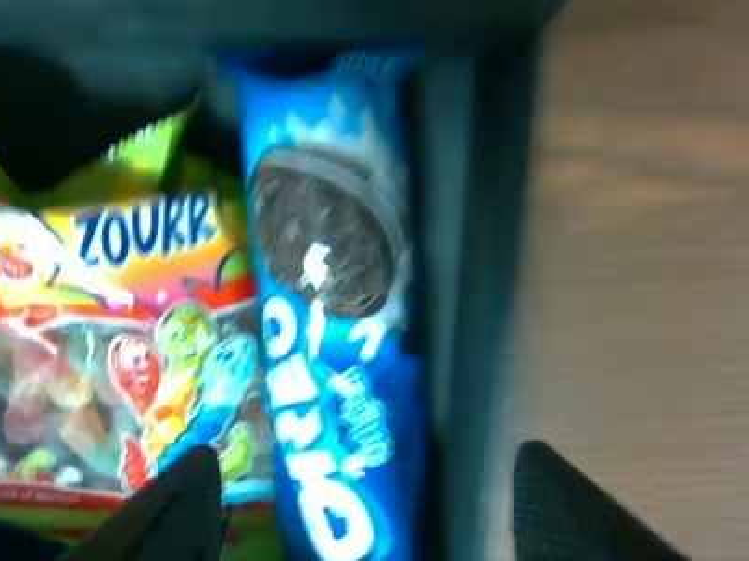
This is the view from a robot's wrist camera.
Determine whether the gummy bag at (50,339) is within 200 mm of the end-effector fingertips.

Yes.

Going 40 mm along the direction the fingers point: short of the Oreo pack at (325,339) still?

Yes.

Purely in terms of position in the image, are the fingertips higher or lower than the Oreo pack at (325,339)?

Lower.

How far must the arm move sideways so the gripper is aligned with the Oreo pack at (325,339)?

9 mm to the left.

